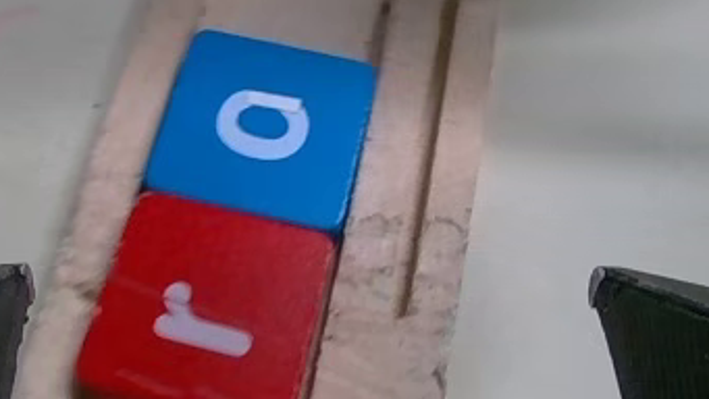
Query: If rows were numbered upward starting from the bottom edge, which of the red block at (208, 314) or the blue block at (265, 123) would be in a higher-numbered row?
Result: the blue block
Query: The red block at (208, 314) would fall on which page of a book spread, left or right, if the image is printed as-is?
Result: left
